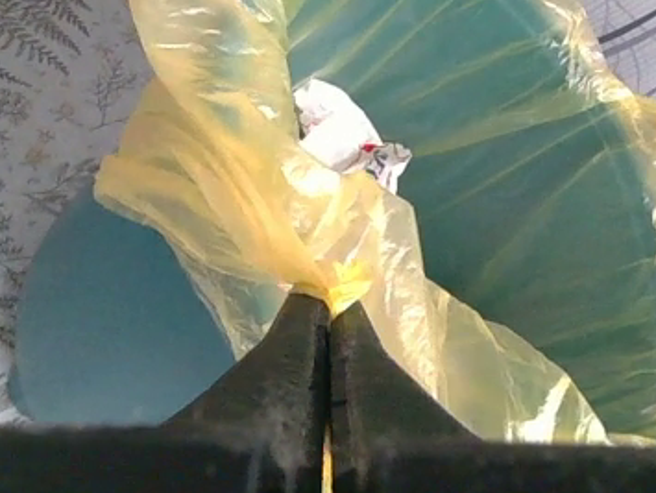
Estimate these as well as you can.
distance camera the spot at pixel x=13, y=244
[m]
Approximately 0.430 m
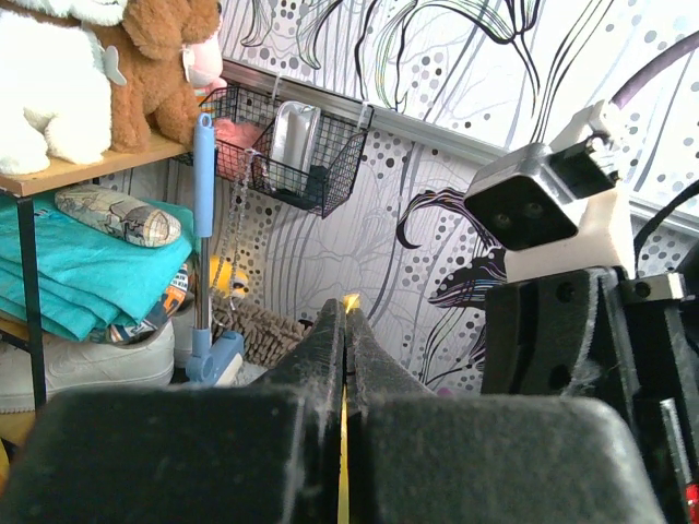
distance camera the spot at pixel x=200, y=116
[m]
Approximately 0.505 m
